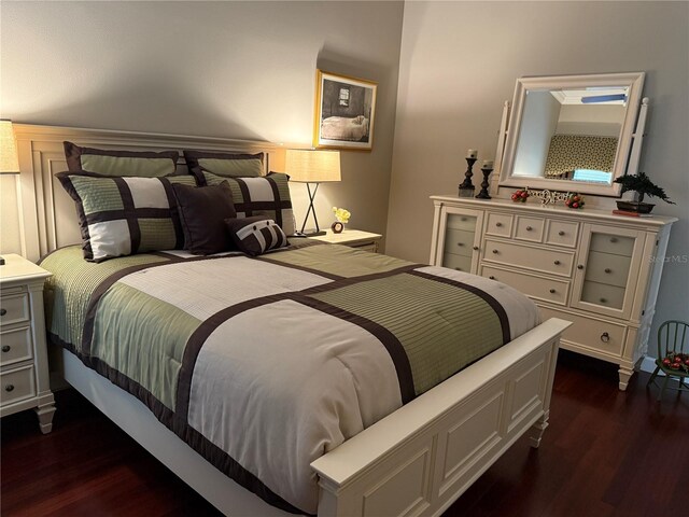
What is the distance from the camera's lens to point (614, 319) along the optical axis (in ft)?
9.77

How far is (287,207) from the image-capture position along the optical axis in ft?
9.60

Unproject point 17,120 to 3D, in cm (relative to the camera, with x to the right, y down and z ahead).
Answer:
(-151, -64, 229)

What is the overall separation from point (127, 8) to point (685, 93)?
3197mm

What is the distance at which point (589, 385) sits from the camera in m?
2.99

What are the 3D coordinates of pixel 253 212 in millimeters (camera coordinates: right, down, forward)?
(-500, -252, 2725)

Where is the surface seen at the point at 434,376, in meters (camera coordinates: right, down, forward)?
(0.28, 0.37, 1.54)

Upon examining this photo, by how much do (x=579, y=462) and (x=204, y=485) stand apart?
1.63 meters

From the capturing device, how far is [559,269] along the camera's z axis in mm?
3160

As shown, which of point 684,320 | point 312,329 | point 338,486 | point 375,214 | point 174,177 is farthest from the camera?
point 375,214

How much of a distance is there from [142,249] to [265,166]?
4.16 ft

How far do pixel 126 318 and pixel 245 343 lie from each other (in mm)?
605

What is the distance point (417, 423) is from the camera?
1.34 m

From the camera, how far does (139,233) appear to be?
228 centimetres

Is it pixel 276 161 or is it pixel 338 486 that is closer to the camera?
pixel 338 486

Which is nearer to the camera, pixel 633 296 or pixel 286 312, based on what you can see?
pixel 286 312

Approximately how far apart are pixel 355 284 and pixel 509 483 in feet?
3.40

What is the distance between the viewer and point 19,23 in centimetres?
222

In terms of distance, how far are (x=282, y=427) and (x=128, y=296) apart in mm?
916

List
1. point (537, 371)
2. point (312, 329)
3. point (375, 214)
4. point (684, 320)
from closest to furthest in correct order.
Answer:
point (312, 329)
point (537, 371)
point (684, 320)
point (375, 214)

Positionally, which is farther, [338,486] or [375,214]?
[375,214]

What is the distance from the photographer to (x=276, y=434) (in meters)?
1.22

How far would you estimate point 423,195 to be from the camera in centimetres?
431
